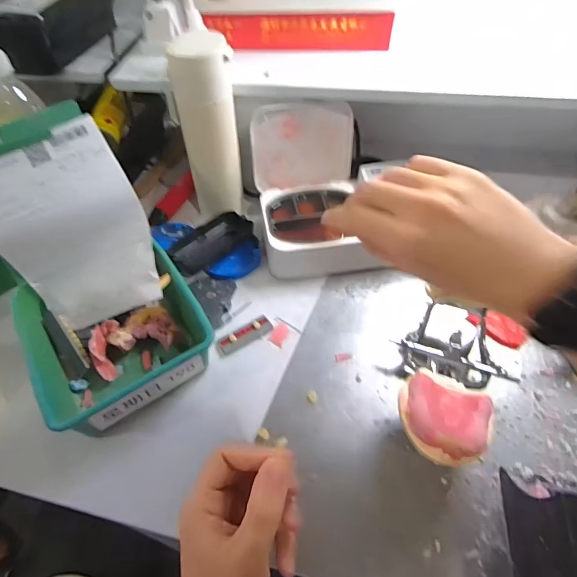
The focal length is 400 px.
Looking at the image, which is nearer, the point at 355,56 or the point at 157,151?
the point at 355,56

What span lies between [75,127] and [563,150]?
2.182 ft

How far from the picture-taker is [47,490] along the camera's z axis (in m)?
0.353

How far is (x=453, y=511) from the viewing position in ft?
1.154

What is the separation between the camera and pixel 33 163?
1.197 ft

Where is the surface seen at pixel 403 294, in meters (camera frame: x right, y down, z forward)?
(0.128, 0.005, 0.479)

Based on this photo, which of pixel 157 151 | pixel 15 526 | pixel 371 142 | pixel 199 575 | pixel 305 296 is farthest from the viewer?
pixel 15 526

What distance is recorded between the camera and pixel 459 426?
335 millimetres

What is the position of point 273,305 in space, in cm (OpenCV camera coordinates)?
(-2.0, 1.8, 47.4)

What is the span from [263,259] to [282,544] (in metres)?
0.315

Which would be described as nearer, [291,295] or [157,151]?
[291,295]

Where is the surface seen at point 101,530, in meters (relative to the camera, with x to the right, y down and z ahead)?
(-0.535, 0.682, 1.110)

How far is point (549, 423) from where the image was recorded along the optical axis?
1.311ft

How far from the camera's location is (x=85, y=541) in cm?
107.5

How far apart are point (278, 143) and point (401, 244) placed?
0.292 metres

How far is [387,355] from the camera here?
43.3cm

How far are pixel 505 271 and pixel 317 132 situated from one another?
1.017ft

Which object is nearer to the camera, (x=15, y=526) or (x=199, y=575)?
(x=199, y=575)

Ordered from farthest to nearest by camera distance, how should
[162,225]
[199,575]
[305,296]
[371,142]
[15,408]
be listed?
1. [371,142]
2. [162,225]
3. [305,296]
4. [15,408]
5. [199,575]

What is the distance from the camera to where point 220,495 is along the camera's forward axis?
25.8 centimetres

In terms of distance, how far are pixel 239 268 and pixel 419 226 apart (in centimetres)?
28.1

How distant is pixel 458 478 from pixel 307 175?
1.208 feet

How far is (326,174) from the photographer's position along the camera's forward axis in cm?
52.7
